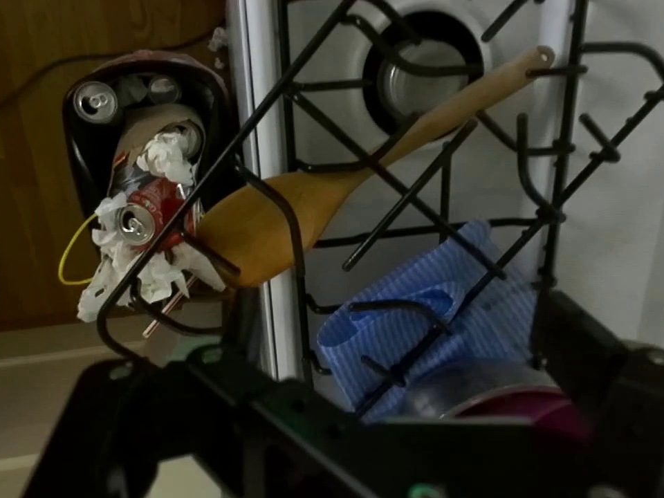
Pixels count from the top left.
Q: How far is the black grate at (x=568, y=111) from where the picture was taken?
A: 420 mm
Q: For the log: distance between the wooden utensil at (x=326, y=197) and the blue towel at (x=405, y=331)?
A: 126 mm
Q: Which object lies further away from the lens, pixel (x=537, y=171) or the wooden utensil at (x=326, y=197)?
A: Pixel (x=537, y=171)
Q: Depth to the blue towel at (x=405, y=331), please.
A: 409 mm
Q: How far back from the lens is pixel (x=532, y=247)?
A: 464 mm
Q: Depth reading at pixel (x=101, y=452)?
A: 82 mm
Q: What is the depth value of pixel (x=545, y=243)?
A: 465 mm
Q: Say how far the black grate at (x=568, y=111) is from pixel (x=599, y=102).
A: 28 mm
